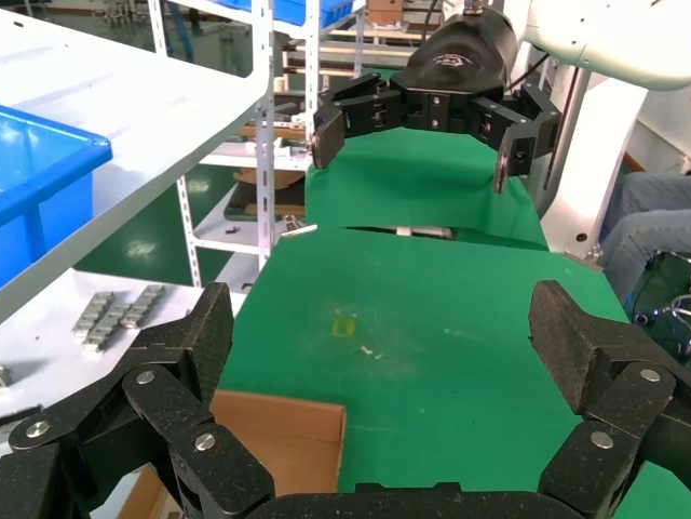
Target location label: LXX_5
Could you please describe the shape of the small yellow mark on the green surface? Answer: The yellow mark is roughly a square outline.
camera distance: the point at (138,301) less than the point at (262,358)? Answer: no
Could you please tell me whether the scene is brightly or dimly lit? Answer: Brightly lit
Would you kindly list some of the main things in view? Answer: Robot grippers, green surface, blue bin, cardboard box, metal shelving
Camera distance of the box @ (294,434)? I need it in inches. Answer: Close to 20.7 inches.
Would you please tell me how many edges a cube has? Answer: A cube has twelve edges.
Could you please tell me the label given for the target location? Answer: LXX_5
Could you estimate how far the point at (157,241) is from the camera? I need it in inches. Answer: It's 91.1 inches away.
